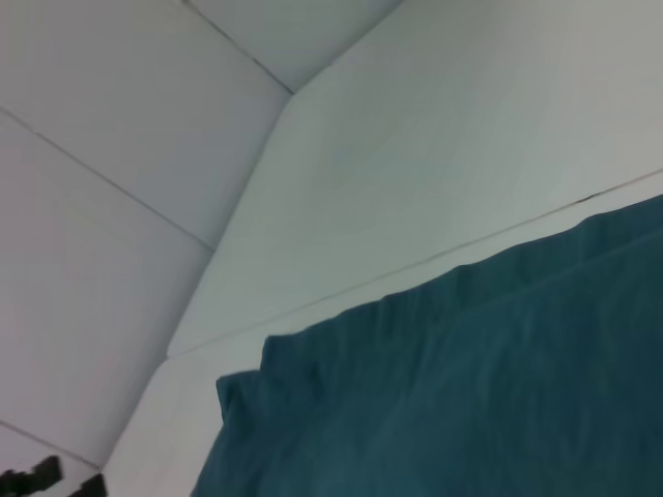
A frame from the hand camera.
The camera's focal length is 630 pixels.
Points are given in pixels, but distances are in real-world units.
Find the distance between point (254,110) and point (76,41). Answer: 321mm
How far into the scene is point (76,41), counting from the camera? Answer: 1005mm
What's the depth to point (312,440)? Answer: 507mm
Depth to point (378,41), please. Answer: 1023mm
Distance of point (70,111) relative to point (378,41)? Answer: 497mm
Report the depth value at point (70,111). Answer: 982mm
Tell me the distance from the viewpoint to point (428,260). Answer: 535mm
